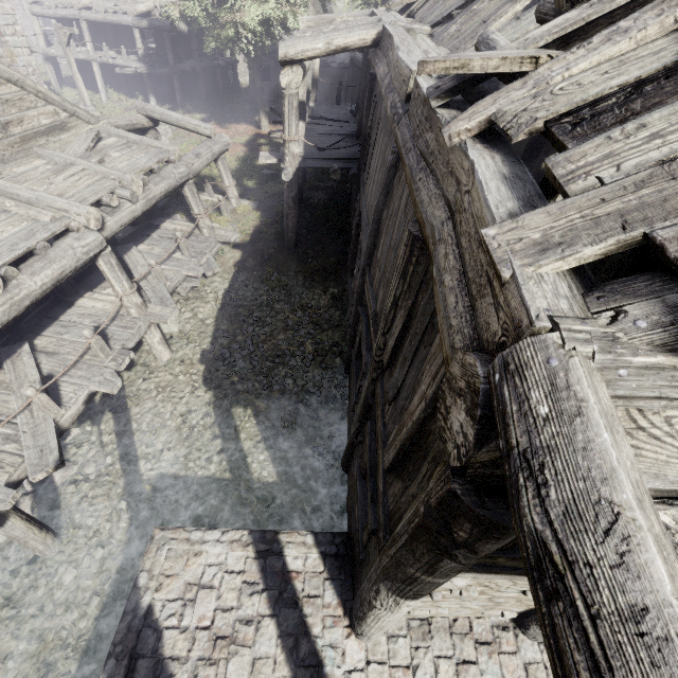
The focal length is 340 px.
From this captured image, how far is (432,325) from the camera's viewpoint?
9.30ft

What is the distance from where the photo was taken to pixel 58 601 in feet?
20.8

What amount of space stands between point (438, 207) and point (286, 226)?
918cm

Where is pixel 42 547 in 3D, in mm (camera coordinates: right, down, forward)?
(-5711, 4015, 6539)

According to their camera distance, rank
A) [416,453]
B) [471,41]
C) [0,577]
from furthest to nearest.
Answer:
[0,577]
[471,41]
[416,453]

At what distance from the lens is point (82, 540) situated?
22.8 ft

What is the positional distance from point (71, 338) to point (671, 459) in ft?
32.8

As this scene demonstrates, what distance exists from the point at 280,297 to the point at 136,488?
6479mm

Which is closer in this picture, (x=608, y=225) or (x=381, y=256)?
(x=608, y=225)

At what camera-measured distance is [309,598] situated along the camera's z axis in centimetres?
544

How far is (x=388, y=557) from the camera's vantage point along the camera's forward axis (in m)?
3.04

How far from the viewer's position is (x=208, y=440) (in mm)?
8320

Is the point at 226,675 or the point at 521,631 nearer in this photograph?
the point at 226,675

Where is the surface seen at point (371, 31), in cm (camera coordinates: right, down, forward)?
(72, -682, 751)

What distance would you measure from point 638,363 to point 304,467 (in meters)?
7.49

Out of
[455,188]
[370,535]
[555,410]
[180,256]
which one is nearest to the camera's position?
[555,410]

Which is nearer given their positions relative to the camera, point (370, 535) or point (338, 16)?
point (370, 535)

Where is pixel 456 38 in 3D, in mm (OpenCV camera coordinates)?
(2199, -5641, 6367)

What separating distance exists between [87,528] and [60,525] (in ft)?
1.88

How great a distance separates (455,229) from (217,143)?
1184 cm

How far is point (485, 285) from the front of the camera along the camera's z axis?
187 centimetres

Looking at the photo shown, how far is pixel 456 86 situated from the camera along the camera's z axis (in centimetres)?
302

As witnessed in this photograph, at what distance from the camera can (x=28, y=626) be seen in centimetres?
610
